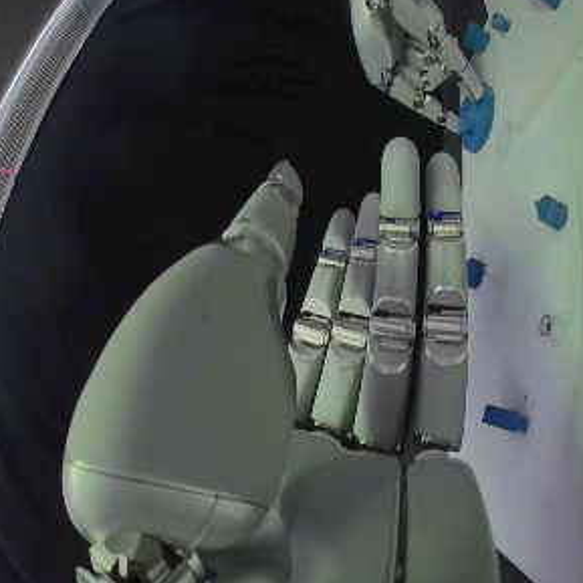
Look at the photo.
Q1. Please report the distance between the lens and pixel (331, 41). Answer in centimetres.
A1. About 70.0 cm.

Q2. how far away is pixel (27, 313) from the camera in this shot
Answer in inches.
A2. About 24.7 in.

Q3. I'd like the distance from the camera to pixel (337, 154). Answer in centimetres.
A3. About 64.1 cm.

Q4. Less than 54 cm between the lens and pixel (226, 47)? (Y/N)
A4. N.

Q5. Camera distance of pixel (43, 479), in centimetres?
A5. About 53.7 cm.

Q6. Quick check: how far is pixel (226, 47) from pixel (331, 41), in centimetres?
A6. About 34.0 cm.

